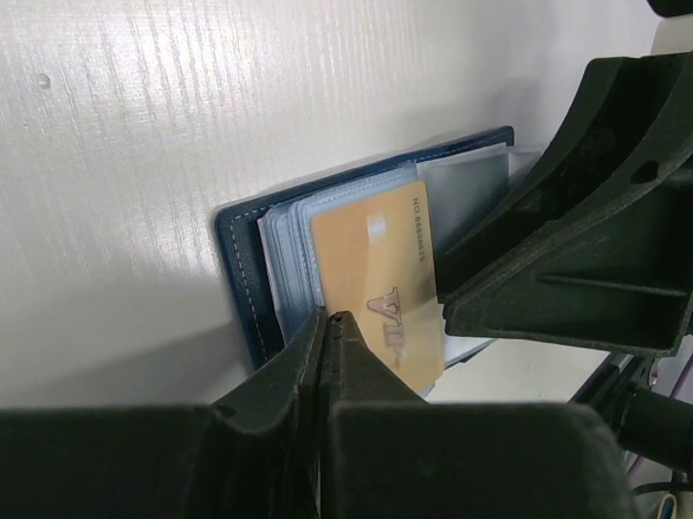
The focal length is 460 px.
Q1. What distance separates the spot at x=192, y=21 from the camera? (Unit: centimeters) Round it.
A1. The spot at x=192, y=21 is at a depth of 12 centimeters.

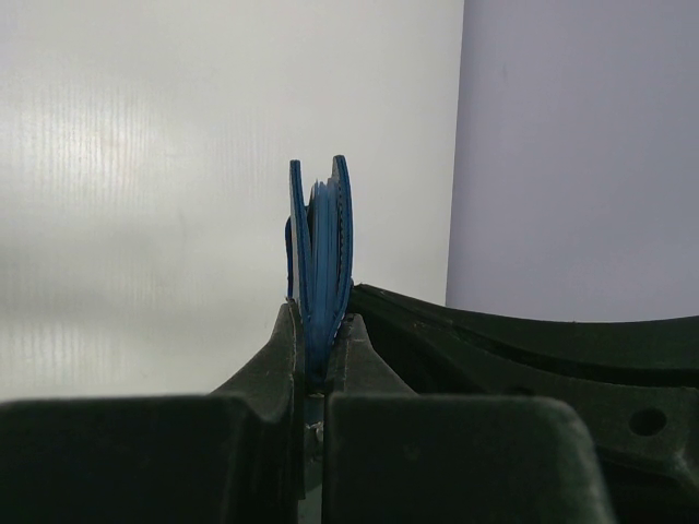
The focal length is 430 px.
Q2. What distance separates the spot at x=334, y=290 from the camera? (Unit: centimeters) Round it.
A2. The spot at x=334, y=290 is at a depth of 12 centimeters.

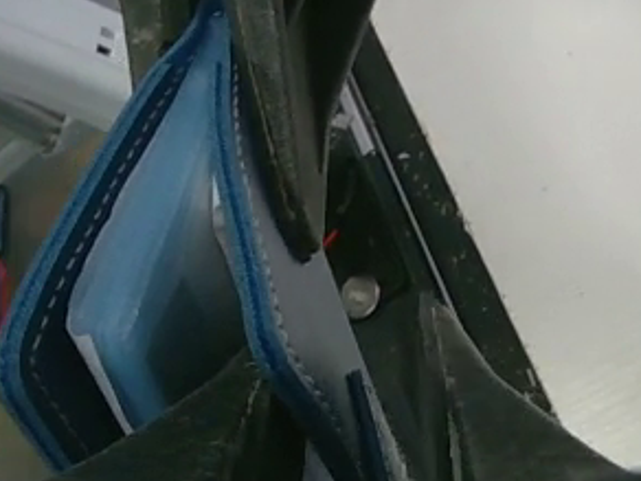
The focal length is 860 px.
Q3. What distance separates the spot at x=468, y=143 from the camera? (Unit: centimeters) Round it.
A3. The spot at x=468, y=143 is at a depth of 56 centimeters.

